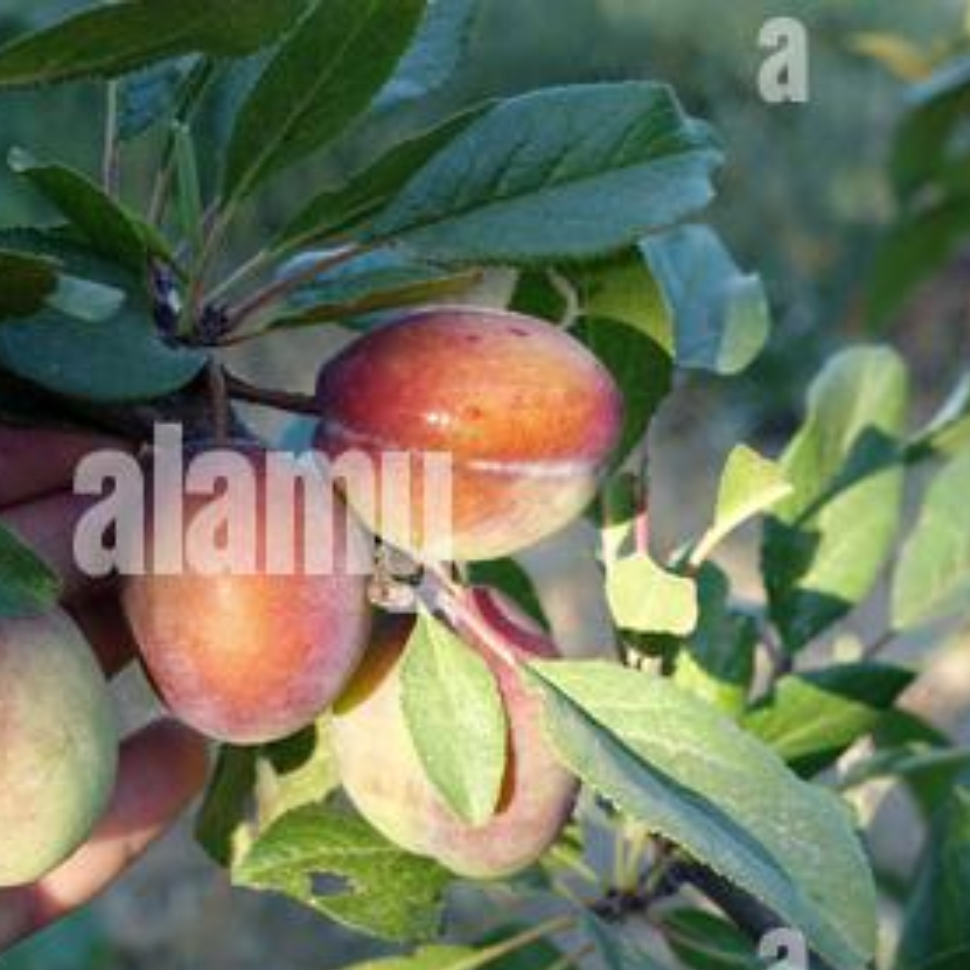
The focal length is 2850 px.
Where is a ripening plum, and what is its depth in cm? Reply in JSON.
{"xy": [250, 604], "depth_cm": 42.1}
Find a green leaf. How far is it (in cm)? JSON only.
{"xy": [716, 796], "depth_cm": 40.9}
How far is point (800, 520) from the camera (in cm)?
51.3
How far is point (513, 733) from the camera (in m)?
0.44
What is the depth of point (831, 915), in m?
0.39
